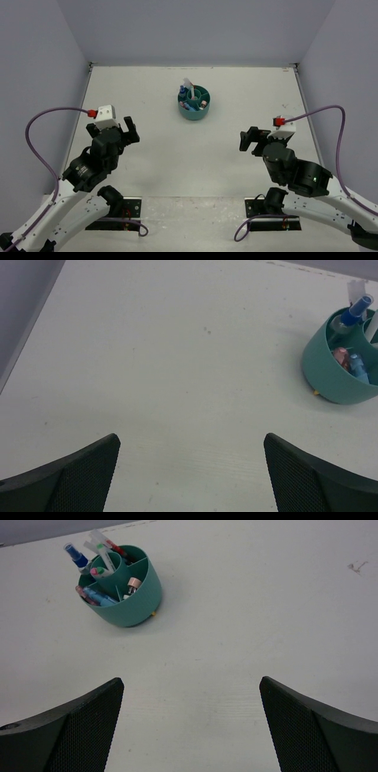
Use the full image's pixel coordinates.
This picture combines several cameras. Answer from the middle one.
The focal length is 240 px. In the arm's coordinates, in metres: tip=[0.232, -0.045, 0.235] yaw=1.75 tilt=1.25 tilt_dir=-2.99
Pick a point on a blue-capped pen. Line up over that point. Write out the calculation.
Blue-capped pen: at (357, 308)
Spot straight below the gripper: (178, 487)
Gap right in the image ≈ 0.229 m
Gap up in the image ≈ 0.221 m
Image right, in the arm's axes = (cos(yaw), sin(yaw)) = (cos(1.75), sin(1.75)) = (-0.178, 0.984)
Image up, in the arm's axes = (-sin(yaw), cos(yaw)) = (-0.984, -0.178)
Move = gap right * image right + gap up * image up = 0.229 * (-0.178, 0.984) + 0.221 * (-0.984, -0.178) = (-0.258, 0.186) m
Goal = tip + move = (0.232, -0.045) + (-0.258, 0.186) = (-0.026, 0.141) m
Distance to move = sqrt((-0.258)^2 + 0.186^2) = 0.318 m
Lined up already (within 0.02 m)? 0.318 >= 0.02, so no
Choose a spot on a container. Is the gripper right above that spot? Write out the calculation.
Container: at (338, 375)
Spot straight below the gripper: (178, 487)
Gap right in the image ≈ 0.231 m
Gap up in the image ≈ 0.156 m
Image right, in the arm's axes = (cos(yaw), sin(yaw)) = (cos(1.75), sin(1.75)) = (-0.178, 0.984)
Image up, in the arm's axes = (-sin(yaw), cos(yaw)) = (-0.984, -0.178)
Move = gap right * image right + gap up * image up = 0.231 * (-0.178, 0.984) + 0.156 * (-0.984, -0.178) = (-0.195, 0.200) m
Goal = tip + move = (0.232, -0.045) + (-0.195, 0.200) = (0.037, 0.155) m
Distance to move = sqrt((-0.195)^2 + 0.200^2) = 0.279 m
Lined up (within 0.02 m)? 0.279 >= 0.02, so no
